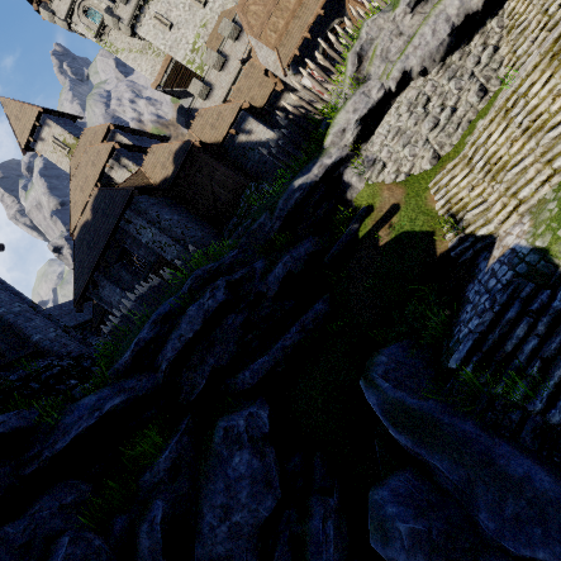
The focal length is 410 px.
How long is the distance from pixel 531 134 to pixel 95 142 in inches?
1170

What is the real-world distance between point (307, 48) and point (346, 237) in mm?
14205

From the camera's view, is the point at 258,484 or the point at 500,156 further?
the point at 500,156

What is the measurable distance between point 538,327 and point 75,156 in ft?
114

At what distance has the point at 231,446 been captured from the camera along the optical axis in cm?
925

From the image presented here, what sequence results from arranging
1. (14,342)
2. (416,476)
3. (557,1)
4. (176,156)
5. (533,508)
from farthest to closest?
(176,156)
(14,342)
(557,1)
(416,476)
(533,508)

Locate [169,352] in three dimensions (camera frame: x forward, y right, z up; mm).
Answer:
(11195, -2854, -1860)

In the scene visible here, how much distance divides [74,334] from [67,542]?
808 centimetres

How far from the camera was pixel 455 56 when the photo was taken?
43.2 feet

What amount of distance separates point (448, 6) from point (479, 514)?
1446 centimetres

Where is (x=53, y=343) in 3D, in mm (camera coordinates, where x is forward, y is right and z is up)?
(14200, -7230, -1992)

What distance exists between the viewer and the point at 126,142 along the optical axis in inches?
1179

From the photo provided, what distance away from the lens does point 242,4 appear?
22.6m

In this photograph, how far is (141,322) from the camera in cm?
1237

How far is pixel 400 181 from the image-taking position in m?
14.0

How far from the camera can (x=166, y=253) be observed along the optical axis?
2044 centimetres

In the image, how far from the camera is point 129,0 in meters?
44.5

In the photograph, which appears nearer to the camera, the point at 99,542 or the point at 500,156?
the point at 99,542

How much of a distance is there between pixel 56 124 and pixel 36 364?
2905 centimetres

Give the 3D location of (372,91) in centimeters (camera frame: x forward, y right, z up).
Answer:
(1408, 339, 687)

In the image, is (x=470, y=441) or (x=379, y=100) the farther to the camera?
(x=379, y=100)

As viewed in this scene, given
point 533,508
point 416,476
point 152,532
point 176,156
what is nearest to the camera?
point 533,508

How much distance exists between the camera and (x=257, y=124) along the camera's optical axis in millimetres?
23931
